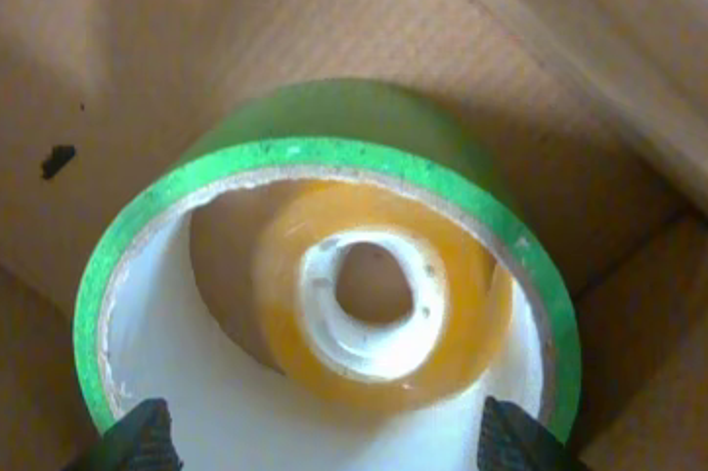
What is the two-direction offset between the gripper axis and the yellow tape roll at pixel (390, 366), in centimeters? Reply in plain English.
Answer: Aligning the claw with the yellow tape roll at pixel (390, 366) in the end effector's frame takes 1.4 cm to the right and 3.2 cm down.
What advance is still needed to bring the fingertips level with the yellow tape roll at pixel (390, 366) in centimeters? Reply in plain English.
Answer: Projected onto the approach axis, the distance from the fingertips to the yellow tape roll at pixel (390, 366) comes to 5.4 cm.
